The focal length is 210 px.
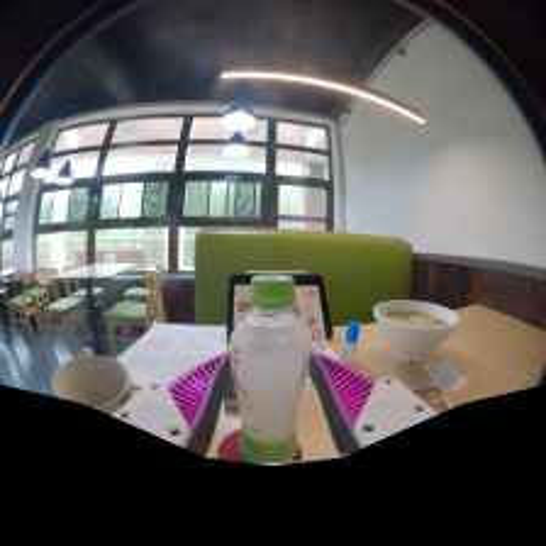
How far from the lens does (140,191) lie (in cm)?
235.3

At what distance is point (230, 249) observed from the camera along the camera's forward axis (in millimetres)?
1061

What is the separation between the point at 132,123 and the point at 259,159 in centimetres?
220.3

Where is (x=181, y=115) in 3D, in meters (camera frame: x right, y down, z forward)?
(-1.371, -2.339, 2.299)

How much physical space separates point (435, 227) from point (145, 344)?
1725 mm

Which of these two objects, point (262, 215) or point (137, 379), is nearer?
point (137, 379)

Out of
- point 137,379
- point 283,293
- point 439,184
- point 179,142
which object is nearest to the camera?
point 283,293

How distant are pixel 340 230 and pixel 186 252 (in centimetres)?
214.4

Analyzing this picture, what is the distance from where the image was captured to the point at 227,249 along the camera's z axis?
1061 millimetres

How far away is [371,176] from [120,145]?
3.460m

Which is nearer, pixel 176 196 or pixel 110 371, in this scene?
pixel 110 371

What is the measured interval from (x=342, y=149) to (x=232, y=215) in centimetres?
188.6

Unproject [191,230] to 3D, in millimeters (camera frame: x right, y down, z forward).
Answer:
(-1089, -557, 2659)

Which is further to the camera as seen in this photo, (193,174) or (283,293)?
(193,174)

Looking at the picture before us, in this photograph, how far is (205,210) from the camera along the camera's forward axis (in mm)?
2667

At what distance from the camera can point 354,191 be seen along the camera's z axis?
8.017ft

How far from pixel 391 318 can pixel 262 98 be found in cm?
332.2

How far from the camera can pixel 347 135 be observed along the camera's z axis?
7.996 feet

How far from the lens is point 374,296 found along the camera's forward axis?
113.2 centimetres

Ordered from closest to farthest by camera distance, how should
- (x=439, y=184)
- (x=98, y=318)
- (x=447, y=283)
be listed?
(x=447, y=283), (x=439, y=184), (x=98, y=318)

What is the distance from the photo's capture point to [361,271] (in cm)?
111.6

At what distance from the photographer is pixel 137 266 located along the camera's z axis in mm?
2501

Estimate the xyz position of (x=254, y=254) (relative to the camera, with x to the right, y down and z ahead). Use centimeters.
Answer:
(-9.3, -8.8, 107.0)
